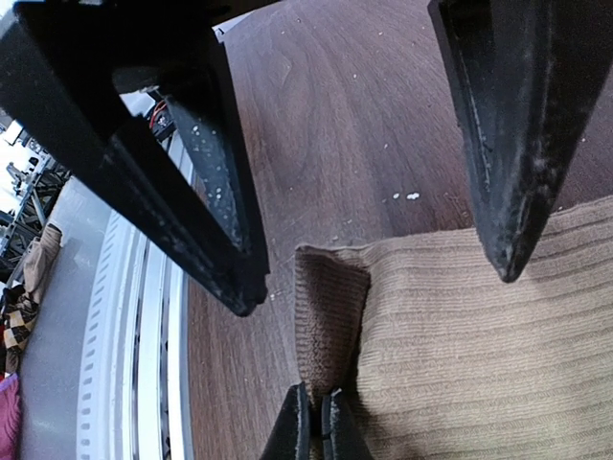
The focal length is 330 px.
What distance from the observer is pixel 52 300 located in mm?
301

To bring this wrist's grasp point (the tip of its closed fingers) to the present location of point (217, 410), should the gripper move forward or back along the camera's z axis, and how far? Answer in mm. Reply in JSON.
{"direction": "forward", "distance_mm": 23}

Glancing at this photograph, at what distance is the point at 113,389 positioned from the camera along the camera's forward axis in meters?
0.15

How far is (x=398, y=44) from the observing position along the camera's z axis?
167mm

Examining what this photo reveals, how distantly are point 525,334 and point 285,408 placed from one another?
0.07 m

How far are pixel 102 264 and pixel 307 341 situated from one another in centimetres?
23.6

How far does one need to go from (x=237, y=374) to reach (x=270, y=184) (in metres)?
0.09

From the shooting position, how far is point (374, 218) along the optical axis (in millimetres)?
119

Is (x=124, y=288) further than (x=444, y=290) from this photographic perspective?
Yes

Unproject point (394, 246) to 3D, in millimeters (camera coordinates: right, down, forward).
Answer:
(28, 6, 106)

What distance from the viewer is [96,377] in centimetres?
17.0

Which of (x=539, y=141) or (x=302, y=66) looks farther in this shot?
(x=302, y=66)

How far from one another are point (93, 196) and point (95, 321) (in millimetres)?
240

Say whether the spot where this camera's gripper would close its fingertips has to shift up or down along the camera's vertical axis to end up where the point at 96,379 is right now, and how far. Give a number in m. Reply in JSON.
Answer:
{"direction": "down", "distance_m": 0.048}

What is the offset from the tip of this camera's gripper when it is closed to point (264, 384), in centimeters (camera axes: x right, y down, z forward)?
(-1.9, 0.3, 1.8)

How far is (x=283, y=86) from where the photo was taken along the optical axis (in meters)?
0.21

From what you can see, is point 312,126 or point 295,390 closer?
point 295,390

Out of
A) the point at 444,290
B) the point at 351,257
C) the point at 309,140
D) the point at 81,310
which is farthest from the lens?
the point at 81,310

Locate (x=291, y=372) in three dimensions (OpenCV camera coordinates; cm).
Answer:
(-0.7, 5.1, 10.7)

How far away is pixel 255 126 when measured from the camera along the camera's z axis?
0.20m

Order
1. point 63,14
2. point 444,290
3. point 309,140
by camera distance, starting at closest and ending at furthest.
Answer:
point 63,14, point 444,290, point 309,140

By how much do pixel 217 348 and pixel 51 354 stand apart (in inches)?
10.12

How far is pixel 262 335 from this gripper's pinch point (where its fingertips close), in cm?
3.8

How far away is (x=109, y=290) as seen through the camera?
21.0 centimetres

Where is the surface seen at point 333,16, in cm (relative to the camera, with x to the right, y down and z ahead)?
(1.9, -18.0, 23.7)

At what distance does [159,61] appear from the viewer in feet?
0.18

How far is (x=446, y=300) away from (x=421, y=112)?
0.08 m
